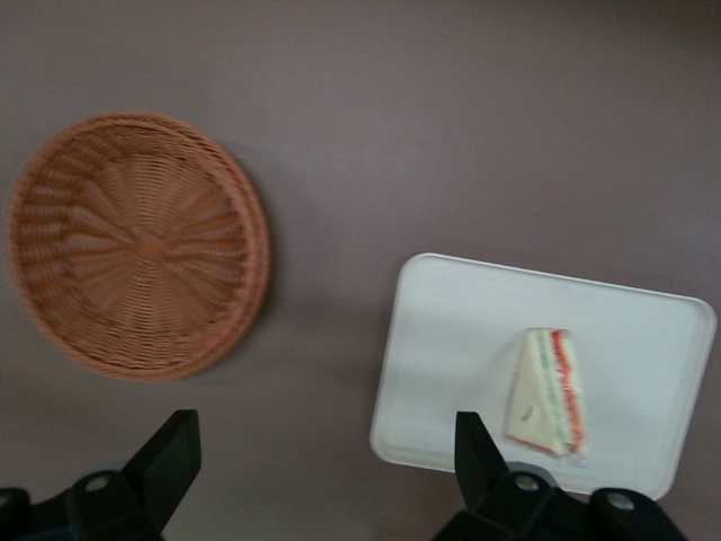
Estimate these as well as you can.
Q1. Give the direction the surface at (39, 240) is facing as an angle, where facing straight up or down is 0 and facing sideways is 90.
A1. 56°

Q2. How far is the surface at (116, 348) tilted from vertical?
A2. 38°

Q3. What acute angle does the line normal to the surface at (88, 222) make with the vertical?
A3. 1°

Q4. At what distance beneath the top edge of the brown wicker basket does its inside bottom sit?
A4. 4.6 centimetres

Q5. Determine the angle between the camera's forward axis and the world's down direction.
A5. 6°

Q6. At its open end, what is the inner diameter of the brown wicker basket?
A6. 27.1 centimetres

